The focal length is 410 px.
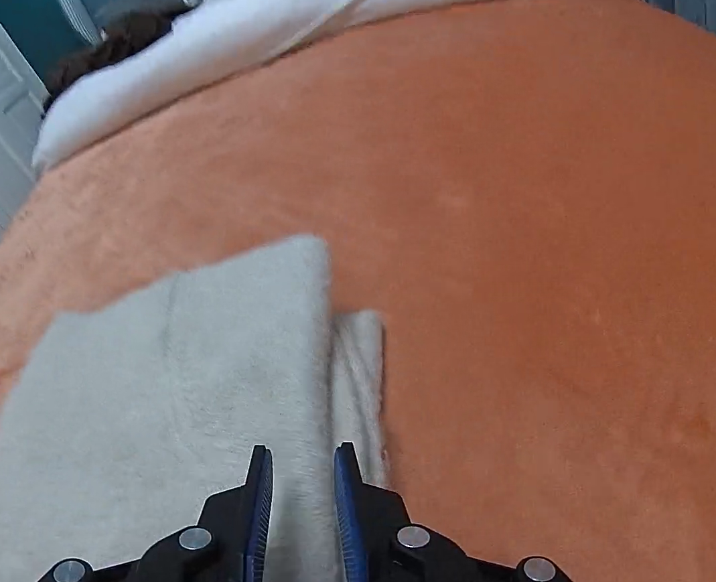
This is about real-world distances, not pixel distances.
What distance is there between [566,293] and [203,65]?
2.668ft

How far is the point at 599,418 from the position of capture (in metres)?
0.177

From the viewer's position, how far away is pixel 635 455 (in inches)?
6.28

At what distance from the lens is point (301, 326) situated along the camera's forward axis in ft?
0.583

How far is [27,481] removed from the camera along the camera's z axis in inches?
6.17

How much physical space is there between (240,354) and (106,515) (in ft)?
0.319

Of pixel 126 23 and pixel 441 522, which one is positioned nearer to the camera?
pixel 441 522

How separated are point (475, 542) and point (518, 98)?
431 millimetres

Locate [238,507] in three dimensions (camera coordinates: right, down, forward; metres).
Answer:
(-0.027, 0.050, 0.084)

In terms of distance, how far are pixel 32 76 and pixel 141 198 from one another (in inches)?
73.85

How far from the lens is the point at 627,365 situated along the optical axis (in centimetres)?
19.1

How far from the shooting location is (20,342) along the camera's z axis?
0.357m

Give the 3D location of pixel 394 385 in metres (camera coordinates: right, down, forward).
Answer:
(0.020, 0.050, 0.217)

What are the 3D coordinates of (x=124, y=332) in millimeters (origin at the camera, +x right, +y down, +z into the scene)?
(-143, 22, 228)

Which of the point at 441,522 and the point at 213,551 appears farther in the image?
the point at 441,522

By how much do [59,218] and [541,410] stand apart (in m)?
0.710

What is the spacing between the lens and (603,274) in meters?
0.232

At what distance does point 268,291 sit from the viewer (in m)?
0.202

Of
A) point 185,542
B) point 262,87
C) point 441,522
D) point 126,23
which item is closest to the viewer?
point 185,542

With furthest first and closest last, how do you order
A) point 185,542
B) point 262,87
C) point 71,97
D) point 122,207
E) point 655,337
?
1. point 71,97
2. point 262,87
3. point 122,207
4. point 655,337
5. point 185,542

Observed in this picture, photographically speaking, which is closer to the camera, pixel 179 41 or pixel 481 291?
pixel 481 291

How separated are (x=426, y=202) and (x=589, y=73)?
37.0 centimetres

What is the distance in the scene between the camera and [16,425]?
18.9 cm
